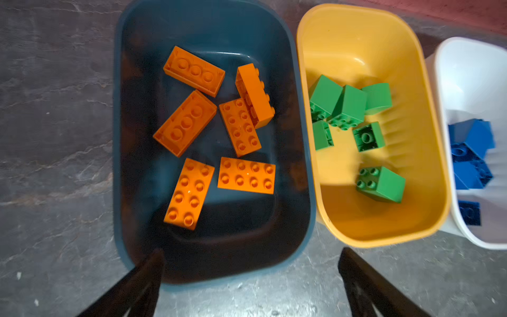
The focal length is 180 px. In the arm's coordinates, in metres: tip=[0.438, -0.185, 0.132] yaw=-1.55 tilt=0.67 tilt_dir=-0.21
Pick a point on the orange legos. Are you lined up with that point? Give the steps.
Orange legos: at (247, 175)
Spot straight below the gripper: (231, 223)
Error right in the picture: about 0.015 m
Error up in the picture: about 0.050 m
Picture right, in the arm's axes = (cos(yaw), sin(yaw)) = (cos(-1.55), sin(-1.55)) = (0.021, -1.000)
Picture up, in the arm's axes = (-sin(yaw), cos(yaw)) = (1.000, 0.021)
Move = error right * picture right + error up * picture up = 0.015 * (0.021, -1.000) + 0.050 * (1.000, 0.021) = (0.050, -0.014) m
New position = tip + move = (0.438, -0.185) + (0.050, -0.014) = (0.488, -0.199) m
Distance to move = sqrt(0.050^2 + (-0.014)^2) = 0.052 m
Lined up (within 0.02 m)? 0.052 >= 0.02, so no
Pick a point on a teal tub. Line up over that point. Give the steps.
Teal tub: at (117, 136)
Spot straight below the gripper: (231, 223)
Error right in the picture: about -0.096 m
Error up in the picture: about 0.073 m
Picture right, in the arm's axes = (cos(yaw), sin(yaw)) = (cos(-1.55), sin(-1.55)) = (0.021, -1.000)
Picture up, in the arm's axes = (-sin(yaw), cos(yaw)) = (1.000, 0.021)
Move = error right * picture right + error up * picture up = -0.096 * (0.021, -1.000) + 0.073 * (1.000, 0.021) = (0.071, 0.098) m
New position = tip + move = (0.438, -0.185) + (0.071, 0.098) = (0.509, -0.087) m
Distance to move = sqrt(0.071^2 + 0.098^2) = 0.121 m
Lined up to begin with (within 0.02 m)? 0.121 >= 0.02, so no
